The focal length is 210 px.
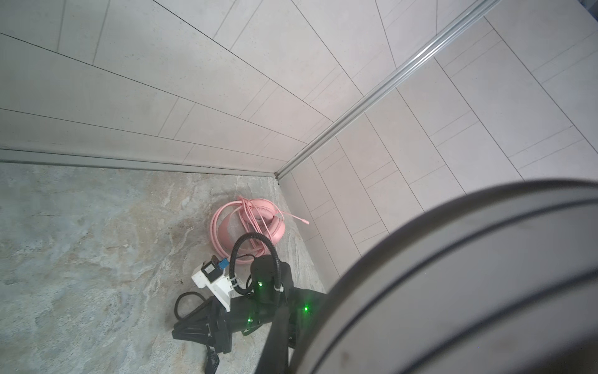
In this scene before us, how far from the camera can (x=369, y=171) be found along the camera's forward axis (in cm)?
78.9

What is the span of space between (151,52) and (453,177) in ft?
2.678

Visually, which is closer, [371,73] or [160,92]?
[160,92]

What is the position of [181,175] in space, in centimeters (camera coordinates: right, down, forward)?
(-30.2, -6.1, 58.7)

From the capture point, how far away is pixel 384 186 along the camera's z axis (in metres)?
0.763

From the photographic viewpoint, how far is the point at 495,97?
58.4cm

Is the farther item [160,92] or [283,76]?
[283,76]

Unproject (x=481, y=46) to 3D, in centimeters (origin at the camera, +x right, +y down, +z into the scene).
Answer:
(54.7, -40.4, 59.2)

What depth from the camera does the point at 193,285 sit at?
475 millimetres

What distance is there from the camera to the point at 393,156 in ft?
2.423

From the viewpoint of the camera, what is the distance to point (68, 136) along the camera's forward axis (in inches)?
15.81

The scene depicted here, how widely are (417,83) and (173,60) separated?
0.709 metres

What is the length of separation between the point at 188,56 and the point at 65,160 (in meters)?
0.309

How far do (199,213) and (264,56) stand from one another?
0.394 m

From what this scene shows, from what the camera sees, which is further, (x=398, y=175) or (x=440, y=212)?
(x=398, y=175)

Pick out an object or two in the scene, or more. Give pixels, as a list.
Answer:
- striped headset [453, 275]

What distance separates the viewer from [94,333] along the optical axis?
329mm

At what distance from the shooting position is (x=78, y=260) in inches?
13.98
